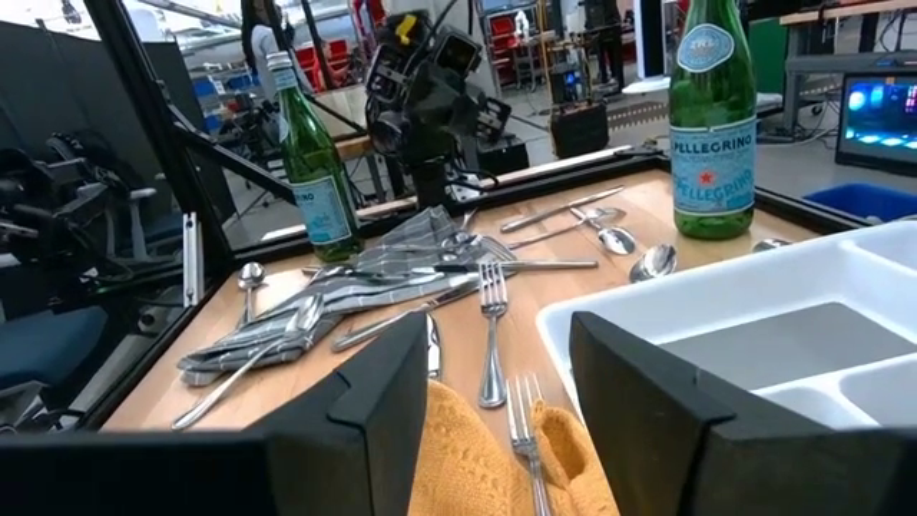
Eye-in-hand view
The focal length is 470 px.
1. Would the left-right distance between the shiny metal spoon at pixel (307,316) and the fork at pixel (495,300) start shrinking if the shiny metal spoon at pixel (307,316) rolled toward the right of the picture?
a) yes
b) no
a) yes
2. Which way does the shiny metal spoon at pixel (307,316) travel if it's shoved inward, toward the photo's middle, left or right?
a) right
b) left
a) right
